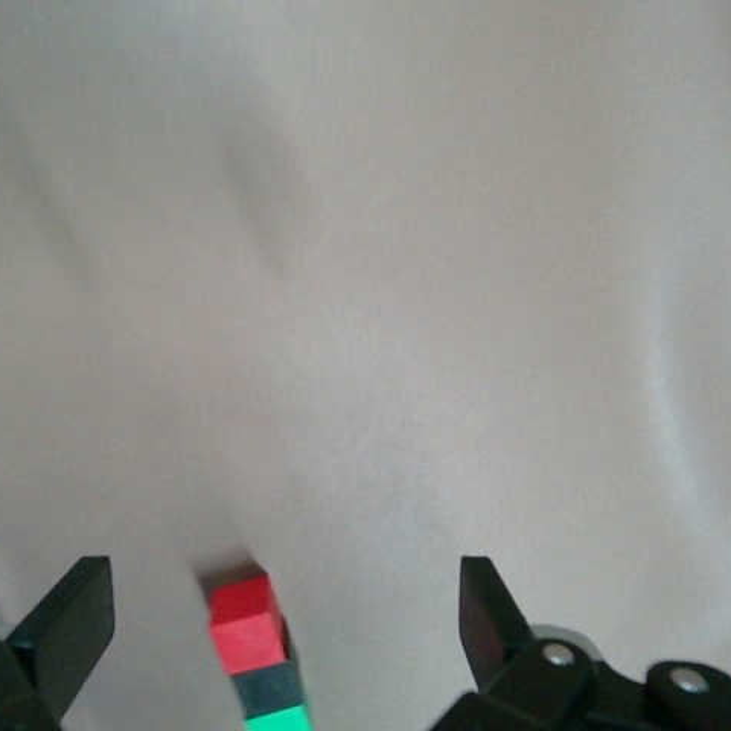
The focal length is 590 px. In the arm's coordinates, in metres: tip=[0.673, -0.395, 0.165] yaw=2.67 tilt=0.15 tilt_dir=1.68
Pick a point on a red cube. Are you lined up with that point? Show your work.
Red cube: pixel (244, 623)
Where the gripper would land: (280, 421)
Gap right in the picture ≈ -0.022 m
Gap up in the picture ≈ -0.099 m
Picture right, in the arm's axes = (cos(yaw), sin(yaw)) = (cos(2.67), sin(2.67)) = (-0.891, 0.454)
Picture up, in the arm's axes = (-sin(yaw), cos(yaw)) = (-0.454, -0.891)
Move = gap right · picture right + gap up · picture up = -0.022 · (-0.891, 0.454) + (-0.099) · (-0.454, -0.891) = (0.065, 0.078) m
Goal = tip + move = (0.673, -0.395) + (0.065, 0.078) = (0.738, -0.317) m
Distance to move = √(0.065² + 0.078²) = 0.102 m
Lined up (within 0.02 m)? 0.102 ≥ 0.02, so no
